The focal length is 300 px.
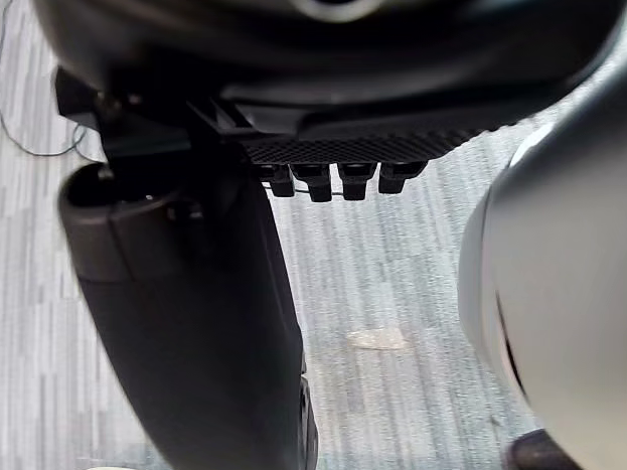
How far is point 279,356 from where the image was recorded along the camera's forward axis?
0.067 metres

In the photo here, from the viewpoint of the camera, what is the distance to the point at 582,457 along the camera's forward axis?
0.371 feet

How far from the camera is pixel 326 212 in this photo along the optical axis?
66.2cm

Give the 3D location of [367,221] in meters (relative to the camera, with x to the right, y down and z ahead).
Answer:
(0.113, -0.027, 0.621)

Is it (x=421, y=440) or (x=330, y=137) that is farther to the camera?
(x=421, y=440)

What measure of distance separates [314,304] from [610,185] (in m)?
0.571

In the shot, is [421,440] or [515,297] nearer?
[515,297]

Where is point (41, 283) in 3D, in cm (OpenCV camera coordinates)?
(-89.1, 15.9, 101.2)

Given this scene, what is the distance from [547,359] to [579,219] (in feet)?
0.189

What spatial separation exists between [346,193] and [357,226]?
1.655 feet

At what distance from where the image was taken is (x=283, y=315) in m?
0.068

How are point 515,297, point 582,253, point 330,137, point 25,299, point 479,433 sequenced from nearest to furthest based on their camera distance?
point 330,137
point 582,253
point 515,297
point 479,433
point 25,299

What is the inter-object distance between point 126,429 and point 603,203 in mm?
1000

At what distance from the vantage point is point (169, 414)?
64mm

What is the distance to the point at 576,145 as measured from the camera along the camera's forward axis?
0.347ft

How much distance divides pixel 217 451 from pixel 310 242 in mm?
595

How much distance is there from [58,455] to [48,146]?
3.447 ft

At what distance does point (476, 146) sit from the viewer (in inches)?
22.27

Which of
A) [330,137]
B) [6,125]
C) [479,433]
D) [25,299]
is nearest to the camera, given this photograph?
[330,137]

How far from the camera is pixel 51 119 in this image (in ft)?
3.969

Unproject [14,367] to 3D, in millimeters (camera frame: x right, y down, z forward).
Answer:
(-971, 432, 985)

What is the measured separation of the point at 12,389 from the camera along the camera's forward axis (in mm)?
968

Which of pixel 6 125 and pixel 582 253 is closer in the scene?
pixel 582 253
